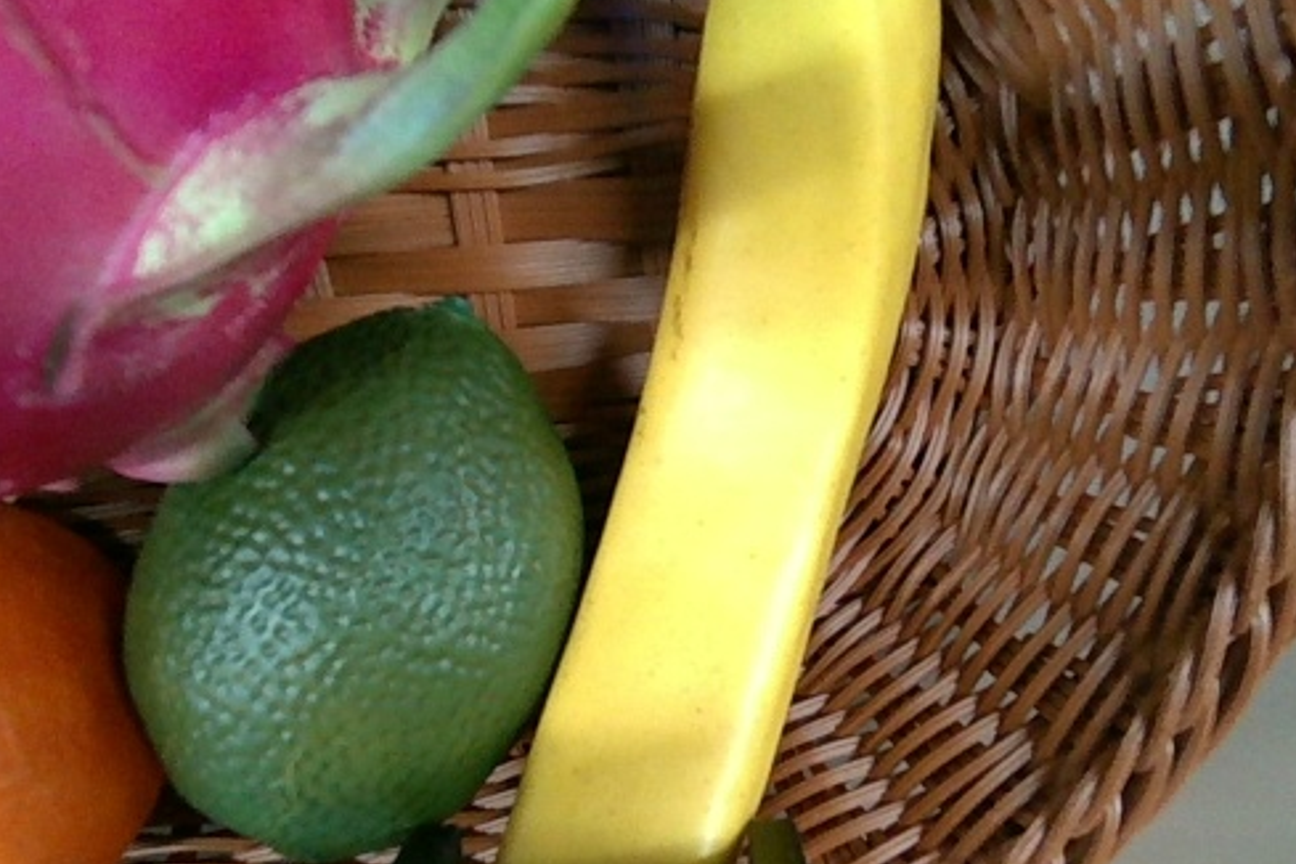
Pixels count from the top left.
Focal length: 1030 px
Let me know whether the green citrus at x=361, y=613 exceeds 3.4cm in width. Return a boolean.

True

I'm wondering how far the green citrus at x=361, y=613 is from the basket at x=1037, y=443. I need it in cm.

11.7cm

What's the range from the camera to the green citrus at x=361, y=613 (cm)?

13.6cm

From the camera, how far is the basket at x=1037, y=443 (cm)?

18.1cm

